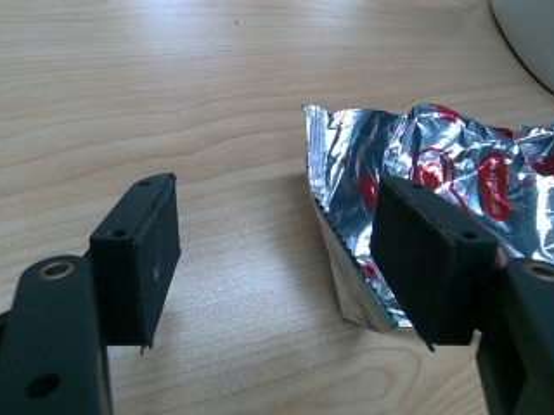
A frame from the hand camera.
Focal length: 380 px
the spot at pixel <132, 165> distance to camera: 15.8 centimeters
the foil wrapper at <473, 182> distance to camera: 18.0 centimeters
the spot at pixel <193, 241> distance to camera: 14.6 centimeters
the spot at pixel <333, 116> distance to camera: 15.1 centimeters
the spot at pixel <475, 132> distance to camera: 17.8 centimeters
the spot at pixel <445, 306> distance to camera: 7.9 centimeters
